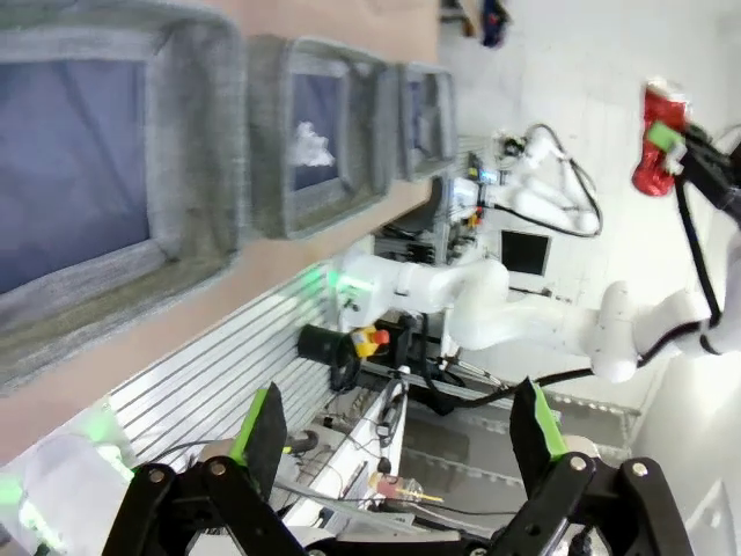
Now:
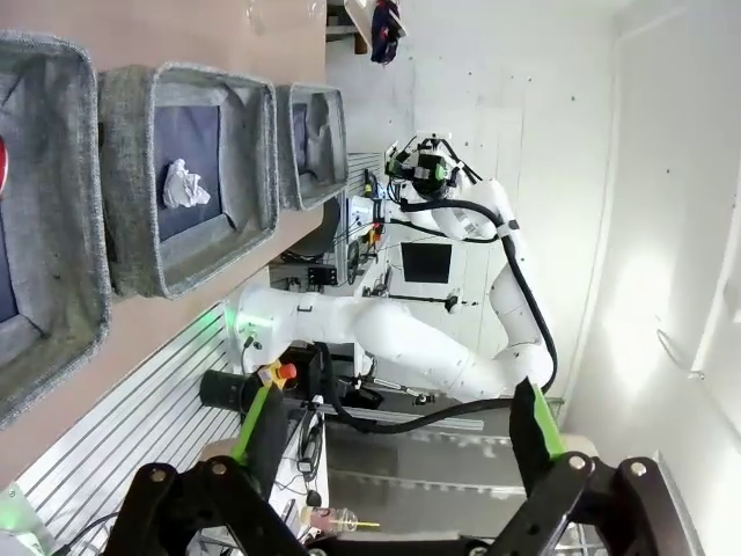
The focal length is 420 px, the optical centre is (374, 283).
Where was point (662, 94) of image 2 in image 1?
out of view
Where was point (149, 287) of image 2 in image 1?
[274, 230]
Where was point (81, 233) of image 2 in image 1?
[221, 173]
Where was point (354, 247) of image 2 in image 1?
[454, 228]
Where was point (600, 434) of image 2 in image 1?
[672, 450]
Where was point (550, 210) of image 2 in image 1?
[650, 212]
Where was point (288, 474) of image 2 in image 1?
[367, 435]
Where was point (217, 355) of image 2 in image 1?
[316, 311]
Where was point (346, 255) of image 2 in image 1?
[446, 235]
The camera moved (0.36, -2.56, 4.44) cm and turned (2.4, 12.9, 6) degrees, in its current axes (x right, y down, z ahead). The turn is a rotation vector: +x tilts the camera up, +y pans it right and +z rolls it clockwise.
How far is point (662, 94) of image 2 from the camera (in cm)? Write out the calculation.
In image 1: out of view, so can't triangulate
Estimated depth ≈ 217.4 cm
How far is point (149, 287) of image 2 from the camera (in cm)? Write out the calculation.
In image 1: (274, 230)
Lens distortion: too large to triangulate
Estimated depth ≈ 34.4 cm
